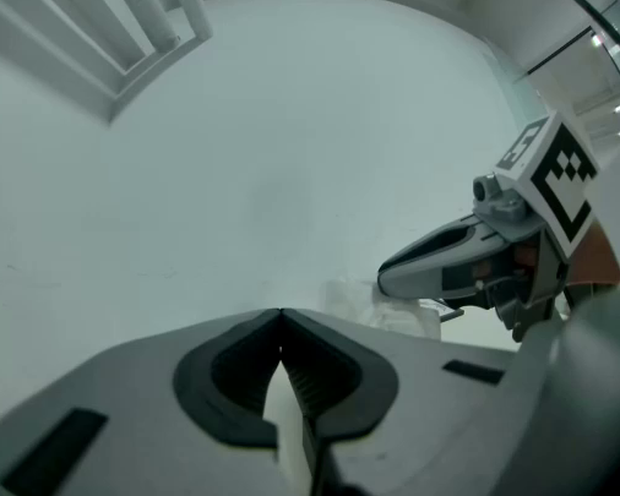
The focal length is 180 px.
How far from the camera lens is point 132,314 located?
50.6 centimetres

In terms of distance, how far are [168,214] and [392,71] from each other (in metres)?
1.090

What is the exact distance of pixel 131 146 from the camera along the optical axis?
447mm

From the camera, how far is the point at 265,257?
0.566 meters

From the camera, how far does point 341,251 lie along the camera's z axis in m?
0.600

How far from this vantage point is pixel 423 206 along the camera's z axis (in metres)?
0.635

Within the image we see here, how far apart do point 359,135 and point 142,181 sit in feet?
2.650

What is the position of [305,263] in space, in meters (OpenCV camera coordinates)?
(-0.013, 0.050, 0.587)

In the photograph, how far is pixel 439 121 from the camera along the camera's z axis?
627mm

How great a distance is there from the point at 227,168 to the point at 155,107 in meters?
0.457

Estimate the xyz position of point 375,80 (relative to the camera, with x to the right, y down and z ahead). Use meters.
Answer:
(0.299, -0.668, 0.569)

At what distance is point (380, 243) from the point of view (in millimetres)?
618

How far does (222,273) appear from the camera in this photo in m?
0.550

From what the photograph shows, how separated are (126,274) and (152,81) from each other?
2.765 feet

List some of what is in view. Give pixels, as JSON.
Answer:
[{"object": "tissue", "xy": [407, 320]}]
